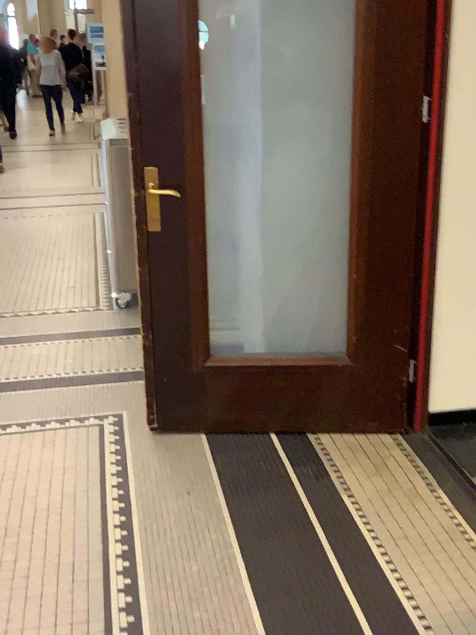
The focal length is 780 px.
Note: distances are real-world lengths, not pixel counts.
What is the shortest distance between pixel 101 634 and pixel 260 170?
1.76m

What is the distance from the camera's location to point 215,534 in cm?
254

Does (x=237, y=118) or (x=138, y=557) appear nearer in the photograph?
(x=138, y=557)

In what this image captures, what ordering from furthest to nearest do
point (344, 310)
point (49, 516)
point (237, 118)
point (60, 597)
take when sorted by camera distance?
1. point (237, 118)
2. point (344, 310)
3. point (49, 516)
4. point (60, 597)

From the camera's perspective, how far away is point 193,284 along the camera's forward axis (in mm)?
2953

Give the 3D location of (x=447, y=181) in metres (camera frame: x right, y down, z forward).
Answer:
(0.75, -0.49, 2.82)

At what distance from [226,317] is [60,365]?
0.86m

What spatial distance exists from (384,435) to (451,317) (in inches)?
21.0

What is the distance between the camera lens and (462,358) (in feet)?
10.1

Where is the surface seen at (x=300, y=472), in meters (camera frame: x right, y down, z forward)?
(0.23, 0.57, 2.91)

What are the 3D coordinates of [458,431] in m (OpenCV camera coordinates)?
(0.87, 0.45, 3.12)

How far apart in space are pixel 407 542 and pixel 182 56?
1.77 meters

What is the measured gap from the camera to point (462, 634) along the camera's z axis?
83.5 inches

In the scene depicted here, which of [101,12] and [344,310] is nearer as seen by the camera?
[101,12]

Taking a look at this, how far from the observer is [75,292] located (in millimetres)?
4870

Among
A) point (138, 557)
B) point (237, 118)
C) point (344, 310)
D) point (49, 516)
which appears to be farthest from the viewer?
point (237, 118)

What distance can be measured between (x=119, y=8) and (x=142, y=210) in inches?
27.7

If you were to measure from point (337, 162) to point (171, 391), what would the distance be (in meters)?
1.10

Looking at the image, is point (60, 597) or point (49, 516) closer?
point (60, 597)

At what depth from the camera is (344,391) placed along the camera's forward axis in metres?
3.10

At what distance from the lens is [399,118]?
107 inches

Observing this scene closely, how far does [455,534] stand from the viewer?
2518mm

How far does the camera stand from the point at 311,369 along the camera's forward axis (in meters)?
3.09
